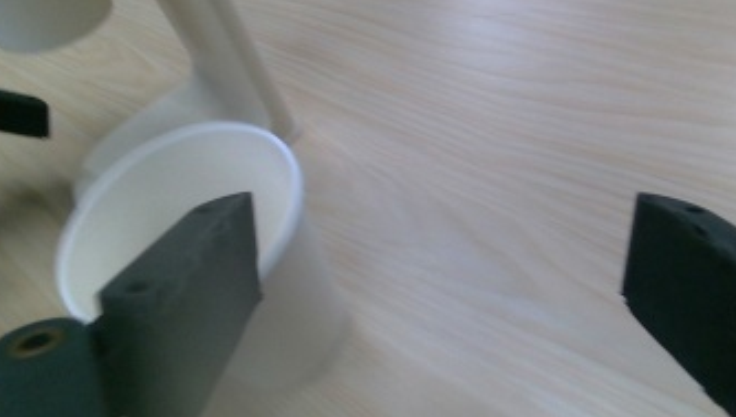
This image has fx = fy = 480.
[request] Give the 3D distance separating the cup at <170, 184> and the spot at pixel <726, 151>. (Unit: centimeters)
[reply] 25.0 cm
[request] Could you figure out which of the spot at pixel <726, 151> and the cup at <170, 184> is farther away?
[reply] The spot at pixel <726, 151>
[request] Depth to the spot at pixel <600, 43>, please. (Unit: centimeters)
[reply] 28.5 cm
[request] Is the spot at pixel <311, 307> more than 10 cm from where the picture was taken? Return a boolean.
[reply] True
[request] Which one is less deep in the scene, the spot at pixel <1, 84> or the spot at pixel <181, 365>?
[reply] The spot at pixel <181, 365>
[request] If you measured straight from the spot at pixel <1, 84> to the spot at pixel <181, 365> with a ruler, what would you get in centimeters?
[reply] 46.2 cm
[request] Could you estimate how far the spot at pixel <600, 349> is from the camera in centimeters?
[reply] 18.3 cm
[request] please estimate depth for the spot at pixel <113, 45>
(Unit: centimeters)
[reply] 41.7 cm
